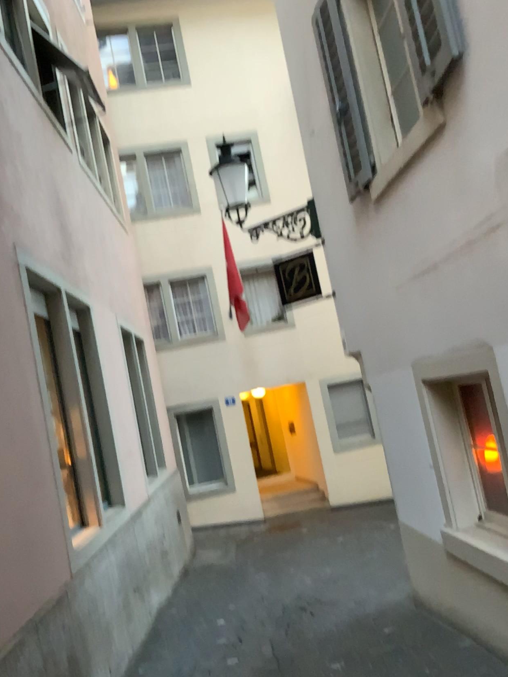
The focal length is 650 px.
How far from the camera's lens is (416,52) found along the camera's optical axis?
11.6 ft

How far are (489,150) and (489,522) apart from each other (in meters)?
2.34

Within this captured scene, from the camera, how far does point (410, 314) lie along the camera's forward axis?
4487 mm

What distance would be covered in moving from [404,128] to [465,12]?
1.47 m

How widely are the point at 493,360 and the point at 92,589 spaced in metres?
3.15

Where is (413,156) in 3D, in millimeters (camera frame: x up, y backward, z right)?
(1101, -3966, 961)

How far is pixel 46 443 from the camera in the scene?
4.49 meters

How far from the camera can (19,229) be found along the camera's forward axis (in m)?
4.65

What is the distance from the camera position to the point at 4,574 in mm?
3254

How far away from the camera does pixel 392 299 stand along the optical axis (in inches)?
191

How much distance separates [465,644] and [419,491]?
110 cm

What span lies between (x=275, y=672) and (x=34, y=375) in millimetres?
2578

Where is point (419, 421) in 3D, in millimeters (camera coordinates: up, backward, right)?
(-596, -4695, 1185)

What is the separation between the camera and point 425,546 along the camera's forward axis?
4.88 meters

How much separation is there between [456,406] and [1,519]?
2.90 m

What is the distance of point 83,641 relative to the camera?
422 centimetres

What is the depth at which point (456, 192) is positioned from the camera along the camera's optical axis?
3458 millimetres

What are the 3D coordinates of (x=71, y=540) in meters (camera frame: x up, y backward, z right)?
(-1.46, -4.67, -1.31)
